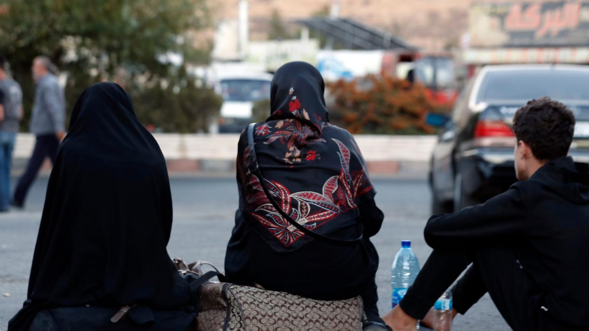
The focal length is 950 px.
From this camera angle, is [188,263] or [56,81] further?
[56,81]

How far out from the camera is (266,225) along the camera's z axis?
4.02 meters

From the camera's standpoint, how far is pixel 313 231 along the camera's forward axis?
3.99 metres

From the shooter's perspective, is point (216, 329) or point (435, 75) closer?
point (216, 329)

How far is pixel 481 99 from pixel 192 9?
1122cm

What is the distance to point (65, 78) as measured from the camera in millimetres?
19563

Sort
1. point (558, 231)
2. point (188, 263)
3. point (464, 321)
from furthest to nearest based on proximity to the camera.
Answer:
point (188, 263), point (464, 321), point (558, 231)

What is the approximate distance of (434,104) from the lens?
20057mm

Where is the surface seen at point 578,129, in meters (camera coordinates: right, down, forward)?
(2.45, -0.31, 8.21)

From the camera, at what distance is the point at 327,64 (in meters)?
41.4

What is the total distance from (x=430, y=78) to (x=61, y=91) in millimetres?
26282

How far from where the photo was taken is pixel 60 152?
13.4ft

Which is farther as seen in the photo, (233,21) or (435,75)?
(233,21)

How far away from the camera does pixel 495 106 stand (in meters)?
8.23

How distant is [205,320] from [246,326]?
0.27 metres

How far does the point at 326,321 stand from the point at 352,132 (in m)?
15.3

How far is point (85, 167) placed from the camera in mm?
3979

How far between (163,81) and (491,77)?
1188 cm

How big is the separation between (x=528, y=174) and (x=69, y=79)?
15.9 meters

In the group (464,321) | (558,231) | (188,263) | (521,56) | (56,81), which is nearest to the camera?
(558,231)

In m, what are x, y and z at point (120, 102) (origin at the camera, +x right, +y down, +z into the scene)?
(-0.76, -0.27, 4.14)

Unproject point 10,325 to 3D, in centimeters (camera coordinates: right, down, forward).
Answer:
(-122, 69, 410)

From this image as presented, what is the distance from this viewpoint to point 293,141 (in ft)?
13.2
